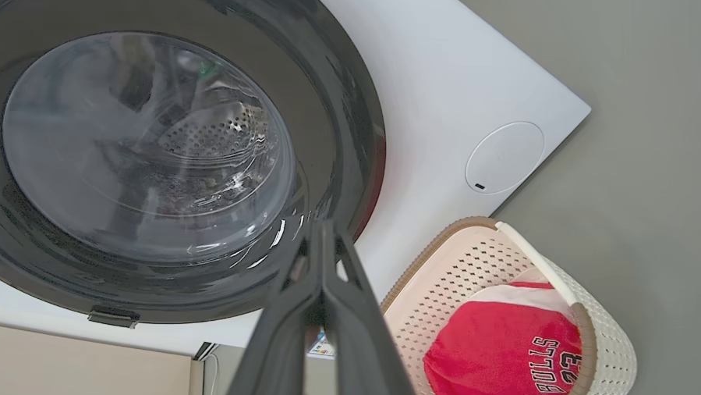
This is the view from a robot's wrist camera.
Input: whether the point at <35, 158> is farther from the viewer than the point at <210, 17>
Write 1 for yes and 0 for no.
Output: 1
Input: closer one? the point at <439, 51> / the point at <143, 308>
Output: The point at <439, 51>.
Input: If I'm looking through this camera, how far away is the point at <107, 120>? (in cm)
Output: 39.2 cm.
Input: depth from camera for the point at <128, 186>
(in cm)
Output: 45.6 cm.
Input: what is distance of the point at <116, 252> to the camera
(in cm)
Output: 47.7 cm.
Input: what is distance between the point at <128, 186> and the point at <107, 120>
(in cm)
Output: 9.6 cm.
